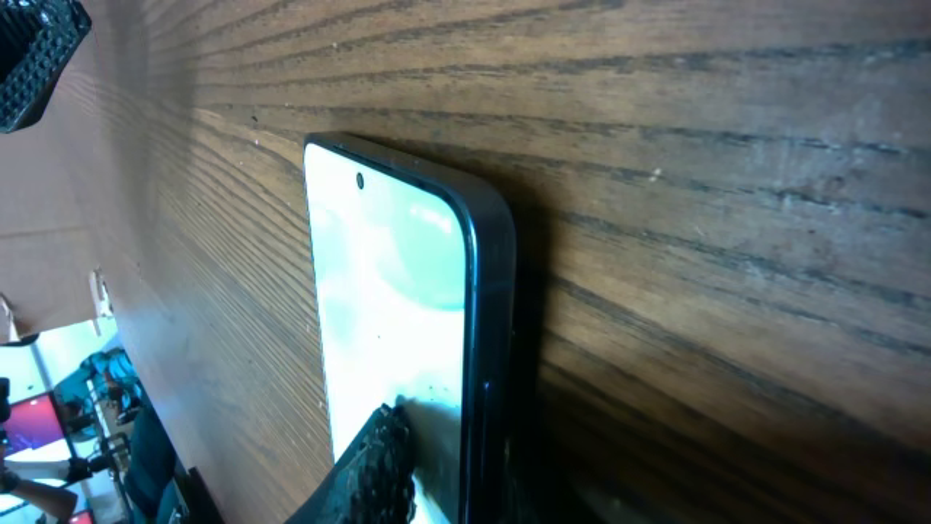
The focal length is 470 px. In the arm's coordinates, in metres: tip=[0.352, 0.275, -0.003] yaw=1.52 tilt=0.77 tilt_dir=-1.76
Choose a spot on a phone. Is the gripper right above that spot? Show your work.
Phone: at (412, 223)
Going straight down, the gripper lands at: (460, 433)
Gap right in the image ≈ -0.005 m
Gap up in the image ≈ 0.043 m
Image right, in the arm's axes = (cos(yaw), sin(yaw)) = (cos(1.52), sin(1.52)) = (0.051, 0.999)
Image up, in the arm's axes = (-sin(yaw), cos(yaw)) = (-0.999, 0.051)
Move = gap right × image right + gap up × image up = -0.005 × (0.051, 0.999) + 0.043 × (-0.999, 0.051) = (-0.043, -0.003) m
New position = tip + move = (0.352, 0.275) + (-0.043, -0.003) = (0.309, 0.272) m
Distance to move = √((-0.043)² + (-0.003)²) = 0.043 m
Lined up (within 0.02 m)? 0.043 ≥ 0.02, so no
